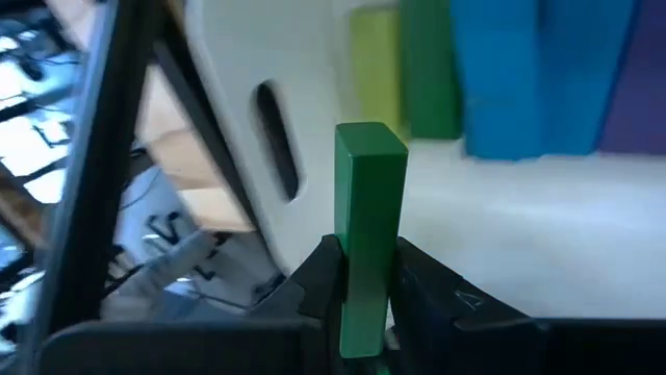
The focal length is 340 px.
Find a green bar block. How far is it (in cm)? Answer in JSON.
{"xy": [370, 151], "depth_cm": 8.0}
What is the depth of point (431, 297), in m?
0.066
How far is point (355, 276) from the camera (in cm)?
9.0
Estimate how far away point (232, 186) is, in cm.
26.9
